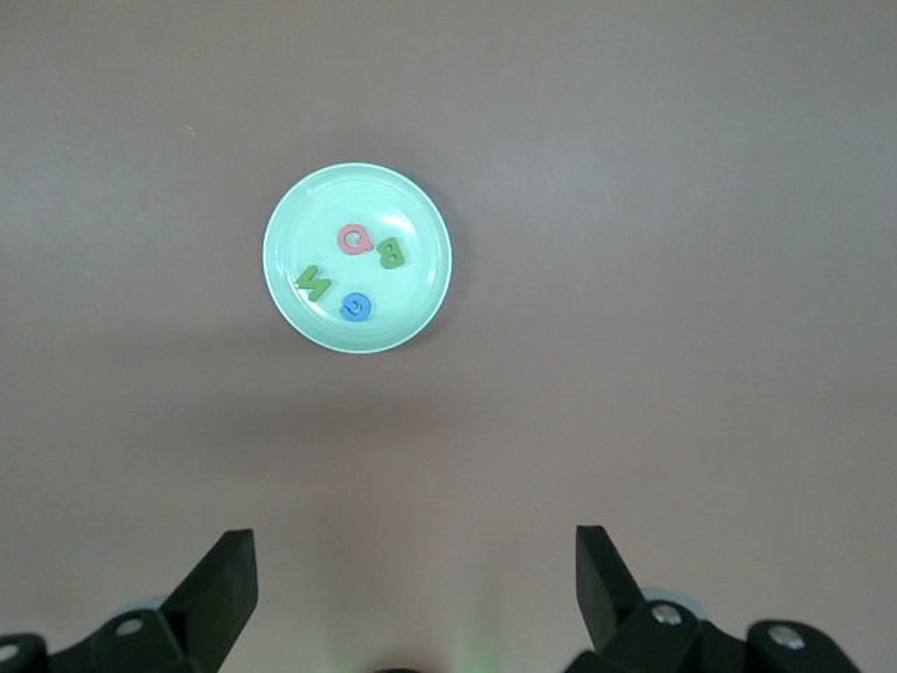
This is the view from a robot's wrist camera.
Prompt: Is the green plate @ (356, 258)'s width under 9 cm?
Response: no

